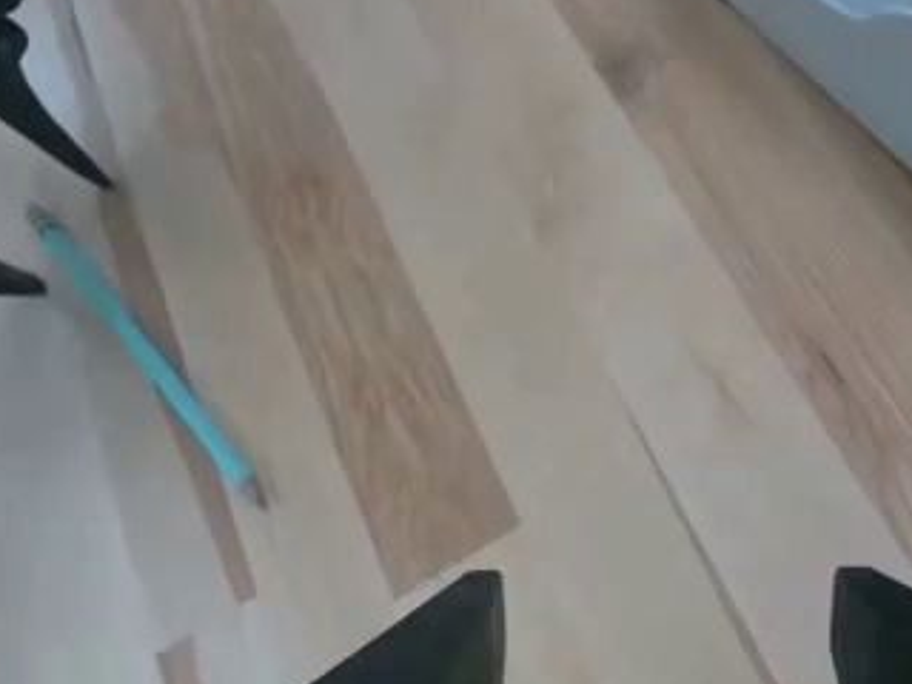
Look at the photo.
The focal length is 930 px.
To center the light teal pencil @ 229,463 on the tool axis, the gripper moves 0.13 m left and 0.06 m down.
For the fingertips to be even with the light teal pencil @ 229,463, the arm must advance 0.19 m.
